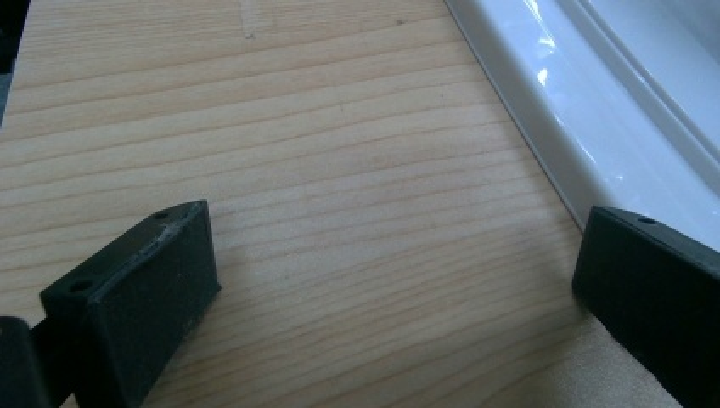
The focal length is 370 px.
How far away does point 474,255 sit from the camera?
0.101 meters

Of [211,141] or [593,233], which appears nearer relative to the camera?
[593,233]

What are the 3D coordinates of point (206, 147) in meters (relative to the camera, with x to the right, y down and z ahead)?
(-0.048, -0.018, 0.115)

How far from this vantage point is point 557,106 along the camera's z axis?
0.115 meters

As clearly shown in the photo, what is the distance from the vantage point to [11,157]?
4.42 inches

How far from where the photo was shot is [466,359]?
0.090 metres

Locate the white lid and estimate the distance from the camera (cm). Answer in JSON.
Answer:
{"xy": [593, 111], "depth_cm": 11.6}

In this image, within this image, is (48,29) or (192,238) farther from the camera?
(48,29)

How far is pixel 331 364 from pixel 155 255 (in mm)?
49

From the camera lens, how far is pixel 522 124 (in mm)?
119

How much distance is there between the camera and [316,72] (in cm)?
12.8

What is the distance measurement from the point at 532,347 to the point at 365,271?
4.6 centimetres

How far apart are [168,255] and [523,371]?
84 mm

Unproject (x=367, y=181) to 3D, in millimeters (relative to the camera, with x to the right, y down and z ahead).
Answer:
(2, -7, 111)

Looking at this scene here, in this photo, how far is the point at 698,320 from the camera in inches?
2.40

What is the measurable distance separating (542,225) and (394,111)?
0.057m

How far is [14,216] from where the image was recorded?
4.12 inches

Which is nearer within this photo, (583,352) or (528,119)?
(583,352)
